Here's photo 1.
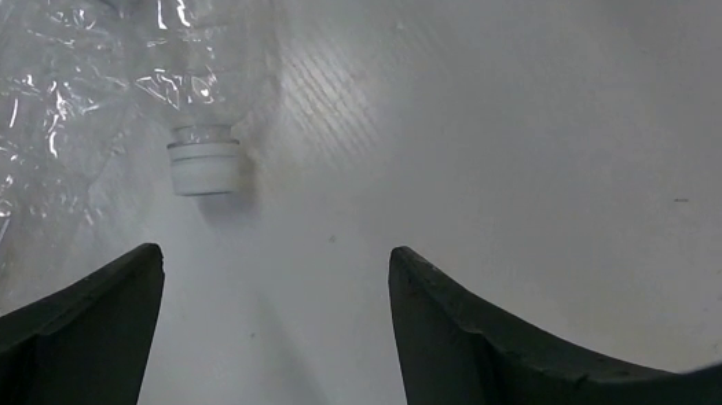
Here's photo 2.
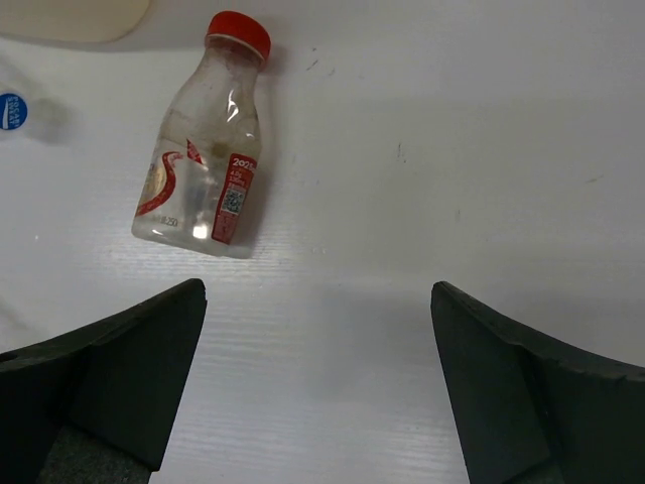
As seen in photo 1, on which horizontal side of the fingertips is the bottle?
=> left
